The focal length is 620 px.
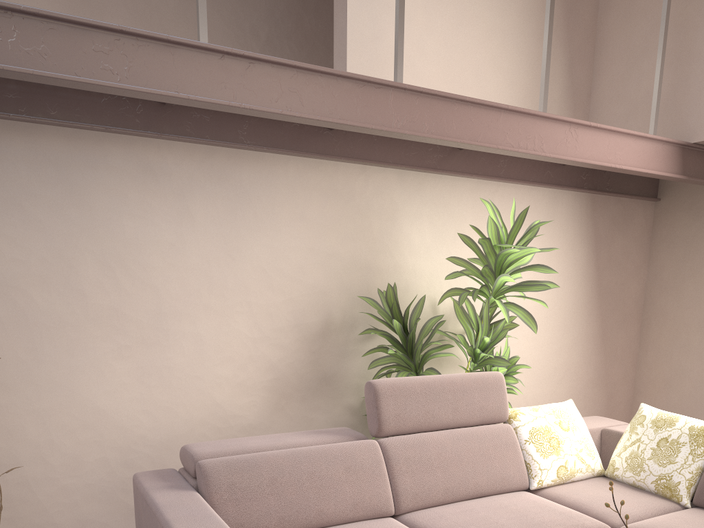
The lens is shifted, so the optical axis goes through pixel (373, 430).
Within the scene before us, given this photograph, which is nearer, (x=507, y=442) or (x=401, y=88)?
(x=401, y=88)

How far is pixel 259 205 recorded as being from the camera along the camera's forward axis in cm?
327

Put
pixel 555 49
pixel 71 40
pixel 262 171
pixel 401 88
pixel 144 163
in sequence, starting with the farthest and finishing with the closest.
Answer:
pixel 555 49 > pixel 262 171 > pixel 144 163 > pixel 401 88 > pixel 71 40

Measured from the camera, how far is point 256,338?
3.41 m

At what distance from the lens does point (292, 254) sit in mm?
3413

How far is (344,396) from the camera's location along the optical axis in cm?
375

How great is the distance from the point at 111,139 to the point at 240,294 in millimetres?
913

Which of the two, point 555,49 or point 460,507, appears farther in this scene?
point 555,49

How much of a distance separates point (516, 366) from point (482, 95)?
5.84 ft

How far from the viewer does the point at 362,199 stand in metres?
3.55

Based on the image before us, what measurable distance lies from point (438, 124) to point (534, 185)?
1.43 m

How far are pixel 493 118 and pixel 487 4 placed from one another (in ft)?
4.34

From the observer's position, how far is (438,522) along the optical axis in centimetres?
263

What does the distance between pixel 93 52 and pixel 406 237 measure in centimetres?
197

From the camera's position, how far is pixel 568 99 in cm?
426

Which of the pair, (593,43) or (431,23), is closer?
(431,23)

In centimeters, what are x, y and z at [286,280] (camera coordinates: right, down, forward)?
(-48, -82, 343)

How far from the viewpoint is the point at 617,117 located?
4183mm

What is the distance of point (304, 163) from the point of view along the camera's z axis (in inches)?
132

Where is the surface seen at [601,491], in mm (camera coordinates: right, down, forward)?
(1116, 300, 3050)

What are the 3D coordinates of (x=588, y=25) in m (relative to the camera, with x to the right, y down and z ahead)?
(1.46, -2.74, 4.22)

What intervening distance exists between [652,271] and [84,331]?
4067 millimetres

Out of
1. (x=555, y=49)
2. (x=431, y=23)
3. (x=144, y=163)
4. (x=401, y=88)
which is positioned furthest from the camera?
(x=555, y=49)
